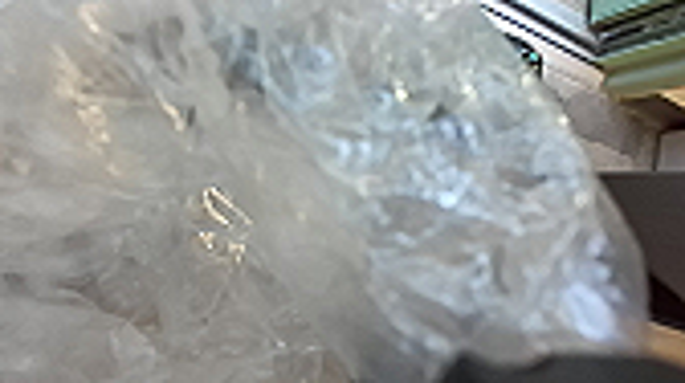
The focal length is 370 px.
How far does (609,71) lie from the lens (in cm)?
109.3

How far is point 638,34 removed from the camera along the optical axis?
1.004 metres

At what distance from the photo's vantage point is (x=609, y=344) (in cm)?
9.0

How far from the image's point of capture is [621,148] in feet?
3.835

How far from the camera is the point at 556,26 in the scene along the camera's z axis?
101.3 centimetres

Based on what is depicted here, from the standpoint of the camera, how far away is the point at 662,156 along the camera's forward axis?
123.1 cm

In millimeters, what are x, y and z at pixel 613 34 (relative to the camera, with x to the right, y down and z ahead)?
(774, -449, 1053)

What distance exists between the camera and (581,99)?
107.4 centimetres

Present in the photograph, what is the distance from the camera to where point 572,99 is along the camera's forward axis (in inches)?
41.67

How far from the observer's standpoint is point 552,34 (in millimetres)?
1008

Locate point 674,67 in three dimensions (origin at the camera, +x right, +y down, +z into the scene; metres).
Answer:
(0.871, -0.327, 0.967)
